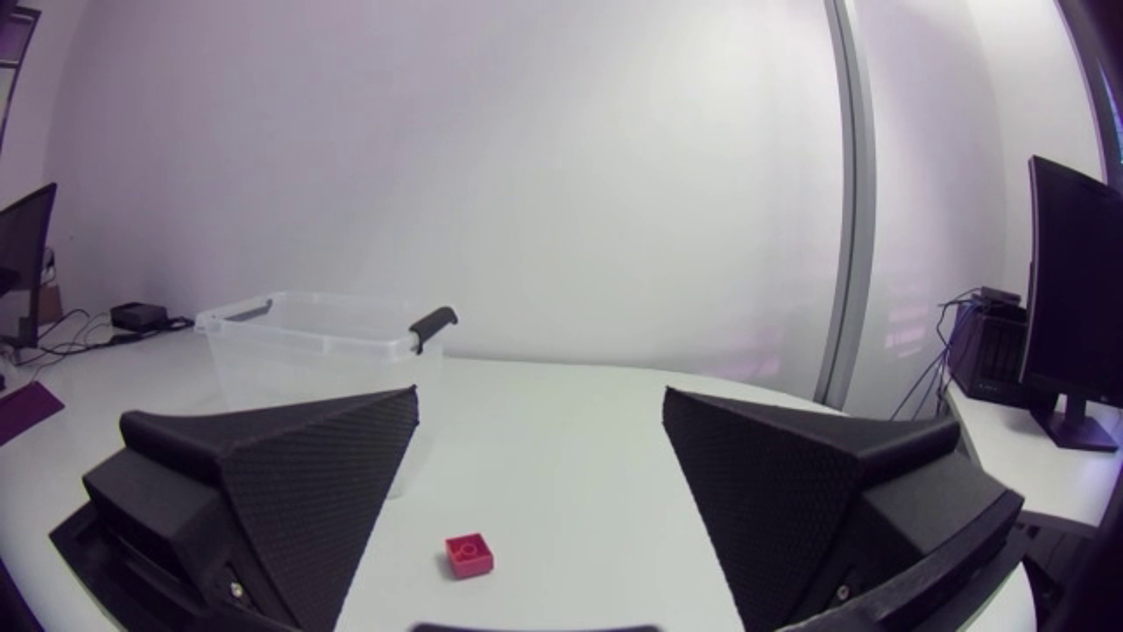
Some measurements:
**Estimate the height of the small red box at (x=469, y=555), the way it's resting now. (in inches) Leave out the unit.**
0.9

